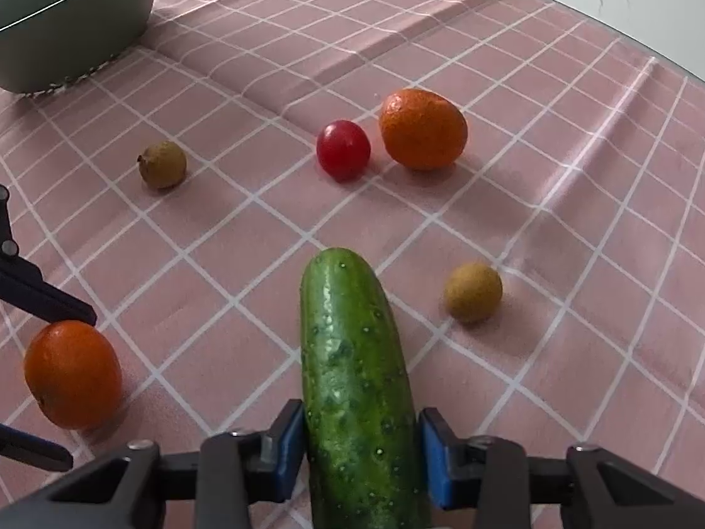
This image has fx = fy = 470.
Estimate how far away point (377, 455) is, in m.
0.120
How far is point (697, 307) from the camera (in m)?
0.209
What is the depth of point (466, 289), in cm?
19.0
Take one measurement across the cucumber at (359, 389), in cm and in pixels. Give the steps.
Real size: about 3.1 cm
Opposite edges: (303, 394), (409, 386)
Apparent size = sqrt((409 - 303)^2 + (394 - 386)^2) = 106 px
